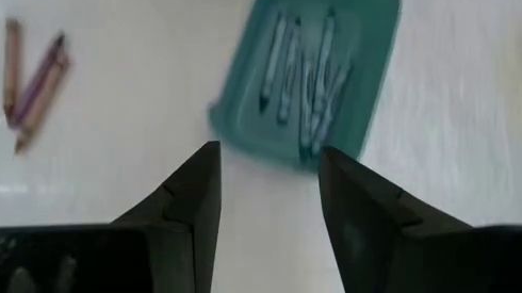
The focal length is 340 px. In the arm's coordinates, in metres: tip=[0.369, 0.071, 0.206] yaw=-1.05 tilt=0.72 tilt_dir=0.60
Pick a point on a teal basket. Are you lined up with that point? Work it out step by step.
Teal basket: at (310, 60)
Where the gripper would land if lowered straight down: (270, 204)
Offset right in the image ≈ 0.037 m
Offset up in the image ≈ 0.115 m
Image right, in the arm's axes = (cos(yaw), sin(yaw)) = (cos(-1.05), sin(-1.05)) = (0.498, -0.867)
Image up, in the arm's axes = (-sin(yaw), cos(yaw)) = (0.867, 0.498)
Move = offset right · image right + offset up · image up = 0.037 · (0.498, -0.867) + 0.115 · (0.867, 0.498) = (0.118, 0.025) m
Target = tip + move = (0.369, 0.071) + (0.118, 0.025) = (0.487, 0.096) m
Distance to move = √(0.118² + 0.025²) = 0.121 m
Lined up (within 0.02 m)? 0.121 ≥ 0.02, so no
